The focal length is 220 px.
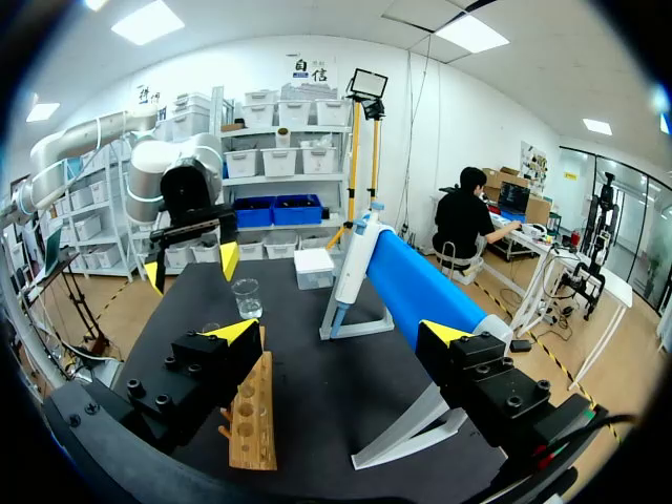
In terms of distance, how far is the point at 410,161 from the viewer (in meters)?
2.407

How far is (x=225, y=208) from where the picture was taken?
264 mm

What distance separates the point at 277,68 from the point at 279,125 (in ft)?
2.926

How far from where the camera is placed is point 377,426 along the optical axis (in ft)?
0.831

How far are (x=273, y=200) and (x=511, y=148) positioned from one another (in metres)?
3.738

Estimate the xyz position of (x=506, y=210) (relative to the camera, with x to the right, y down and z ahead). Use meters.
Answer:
(1.426, -0.298, 1.493)

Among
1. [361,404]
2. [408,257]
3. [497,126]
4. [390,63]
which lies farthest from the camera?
[497,126]

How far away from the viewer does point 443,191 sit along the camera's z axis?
2.192m

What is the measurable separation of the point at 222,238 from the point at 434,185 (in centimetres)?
281.6

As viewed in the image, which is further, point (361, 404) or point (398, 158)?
point (398, 158)

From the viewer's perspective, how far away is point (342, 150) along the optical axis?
6.954 feet

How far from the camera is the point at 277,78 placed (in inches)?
69.85

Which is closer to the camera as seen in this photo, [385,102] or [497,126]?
[385,102]

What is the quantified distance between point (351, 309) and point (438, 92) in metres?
2.904

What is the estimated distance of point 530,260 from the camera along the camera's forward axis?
8.039ft

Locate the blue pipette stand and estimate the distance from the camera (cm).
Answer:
(419, 289), 18.8 cm

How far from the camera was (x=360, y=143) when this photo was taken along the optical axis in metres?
2.203

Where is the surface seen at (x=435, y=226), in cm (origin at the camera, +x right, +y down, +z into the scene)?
(124.9, -25.1, 272.8)
